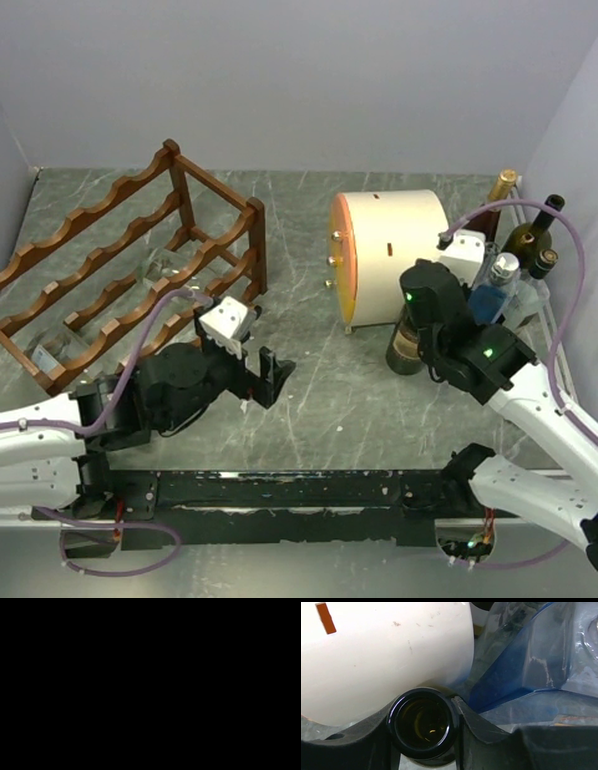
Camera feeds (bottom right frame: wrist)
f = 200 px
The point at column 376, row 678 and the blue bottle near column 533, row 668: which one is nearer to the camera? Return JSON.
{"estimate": "blue bottle near column 533, row 668"}
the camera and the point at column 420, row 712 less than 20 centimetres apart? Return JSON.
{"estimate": true}
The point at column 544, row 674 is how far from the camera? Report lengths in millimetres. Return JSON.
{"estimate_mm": 118}
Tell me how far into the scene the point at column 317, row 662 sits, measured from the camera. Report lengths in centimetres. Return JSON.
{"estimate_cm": 14.3}
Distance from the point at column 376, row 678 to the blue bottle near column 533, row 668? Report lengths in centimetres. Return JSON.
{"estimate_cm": 12.1}
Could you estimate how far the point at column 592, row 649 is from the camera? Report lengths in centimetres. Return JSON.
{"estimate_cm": 9.8}
